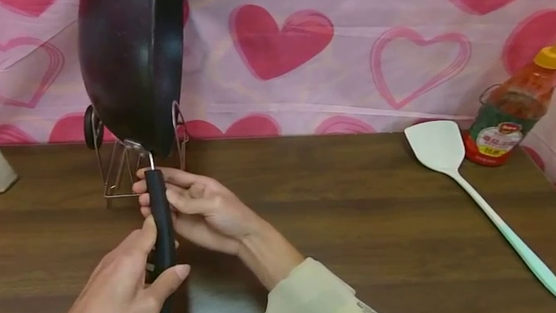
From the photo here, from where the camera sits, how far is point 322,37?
59.5cm

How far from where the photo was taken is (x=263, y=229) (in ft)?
1.369

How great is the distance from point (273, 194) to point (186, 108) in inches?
8.94

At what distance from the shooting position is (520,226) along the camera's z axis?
0.591m

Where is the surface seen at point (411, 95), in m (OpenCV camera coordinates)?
(0.223, -0.115, 0.682)

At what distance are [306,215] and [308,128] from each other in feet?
0.647

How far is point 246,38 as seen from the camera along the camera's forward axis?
1.953 feet

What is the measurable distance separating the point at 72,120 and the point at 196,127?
0.223m

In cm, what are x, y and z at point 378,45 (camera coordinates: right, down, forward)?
(15.2, -18.8, 60.1)

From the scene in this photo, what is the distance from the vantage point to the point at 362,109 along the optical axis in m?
0.704

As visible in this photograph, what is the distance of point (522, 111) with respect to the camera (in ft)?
2.008

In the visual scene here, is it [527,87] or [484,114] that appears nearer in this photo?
[527,87]

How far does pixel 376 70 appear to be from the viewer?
0.639m

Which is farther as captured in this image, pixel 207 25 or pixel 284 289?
pixel 207 25

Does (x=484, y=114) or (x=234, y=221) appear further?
(x=484, y=114)

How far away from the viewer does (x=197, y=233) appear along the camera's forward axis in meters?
0.422

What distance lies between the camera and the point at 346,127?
71.9 centimetres

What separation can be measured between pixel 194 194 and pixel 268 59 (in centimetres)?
30.3

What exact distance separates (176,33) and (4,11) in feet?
0.755

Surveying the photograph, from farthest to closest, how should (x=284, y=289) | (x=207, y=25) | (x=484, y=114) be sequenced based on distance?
(x=484, y=114) > (x=207, y=25) > (x=284, y=289)

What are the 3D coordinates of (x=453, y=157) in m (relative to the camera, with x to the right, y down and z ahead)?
(0.281, 0.001, 0.667)

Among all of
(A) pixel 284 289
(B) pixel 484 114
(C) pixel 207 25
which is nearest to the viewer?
(A) pixel 284 289

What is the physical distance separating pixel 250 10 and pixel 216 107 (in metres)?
0.188
